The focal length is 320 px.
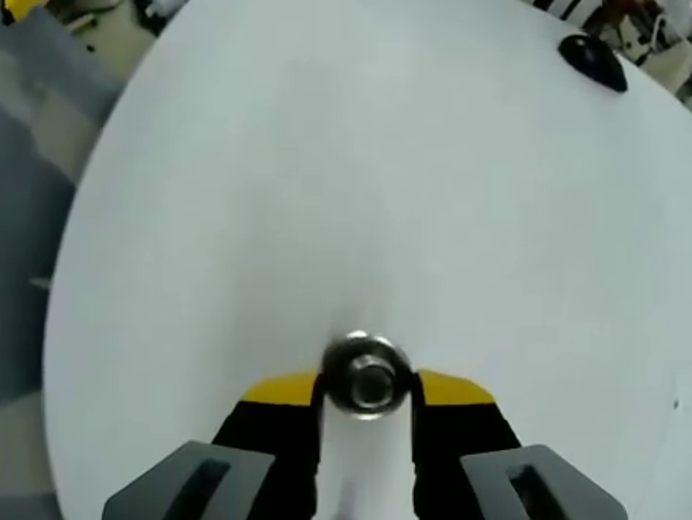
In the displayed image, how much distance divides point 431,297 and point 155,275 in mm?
168

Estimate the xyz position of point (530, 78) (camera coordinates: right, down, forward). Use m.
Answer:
(0.172, -0.166, 0.230)

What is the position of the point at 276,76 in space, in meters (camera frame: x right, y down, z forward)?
(-0.054, -0.135, 0.209)

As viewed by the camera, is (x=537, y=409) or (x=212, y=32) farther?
(x=212, y=32)

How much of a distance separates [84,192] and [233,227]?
135 millimetres

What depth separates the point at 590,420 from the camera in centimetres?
17.2

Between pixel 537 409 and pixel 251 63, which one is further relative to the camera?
pixel 251 63

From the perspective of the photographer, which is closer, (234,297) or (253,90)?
(234,297)

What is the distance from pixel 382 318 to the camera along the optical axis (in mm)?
180

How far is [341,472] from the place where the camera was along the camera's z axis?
160mm

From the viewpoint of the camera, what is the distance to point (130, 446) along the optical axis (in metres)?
0.151

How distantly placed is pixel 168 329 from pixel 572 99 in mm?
388

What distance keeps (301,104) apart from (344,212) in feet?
0.283

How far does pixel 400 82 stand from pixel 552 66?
0.612 ft

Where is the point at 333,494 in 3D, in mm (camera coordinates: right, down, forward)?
(-9, 142, 157)

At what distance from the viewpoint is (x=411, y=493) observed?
15.9cm

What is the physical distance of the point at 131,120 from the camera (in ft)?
0.642

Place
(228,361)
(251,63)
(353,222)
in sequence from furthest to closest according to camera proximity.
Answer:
(251,63), (353,222), (228,361)

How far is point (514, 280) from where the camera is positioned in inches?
7.47

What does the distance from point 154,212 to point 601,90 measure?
0.446 m

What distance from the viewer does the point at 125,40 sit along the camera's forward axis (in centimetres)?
68.6

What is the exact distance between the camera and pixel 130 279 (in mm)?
174

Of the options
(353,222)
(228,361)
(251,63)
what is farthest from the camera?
(251,63)
